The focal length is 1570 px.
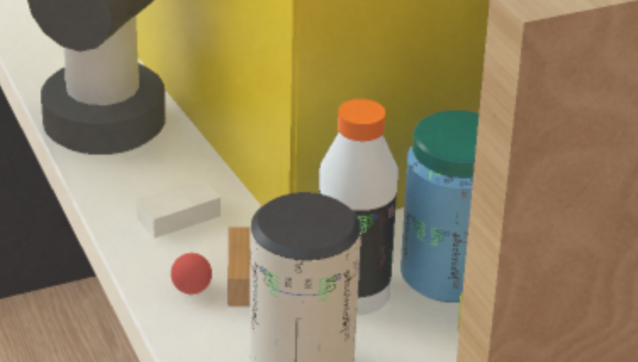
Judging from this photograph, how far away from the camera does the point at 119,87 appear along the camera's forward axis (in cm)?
120.4

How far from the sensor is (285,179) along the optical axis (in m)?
1.11

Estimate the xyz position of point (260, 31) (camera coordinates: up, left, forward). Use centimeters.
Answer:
(10.3, 4.0, 108.4)

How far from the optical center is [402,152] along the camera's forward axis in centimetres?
113.6

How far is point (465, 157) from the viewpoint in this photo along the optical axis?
101.0 centimetres

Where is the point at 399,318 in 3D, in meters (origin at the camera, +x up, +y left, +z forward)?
(-0.092, -0.054, 1.061)

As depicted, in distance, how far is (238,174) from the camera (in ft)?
3.90

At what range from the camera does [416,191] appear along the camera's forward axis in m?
1.04

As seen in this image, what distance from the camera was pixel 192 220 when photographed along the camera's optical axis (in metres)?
1.14

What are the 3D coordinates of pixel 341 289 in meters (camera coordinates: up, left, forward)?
(-0.065, -0.014, 0.942)

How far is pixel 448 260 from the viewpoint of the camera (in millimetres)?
1049

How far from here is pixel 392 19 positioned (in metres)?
1.07
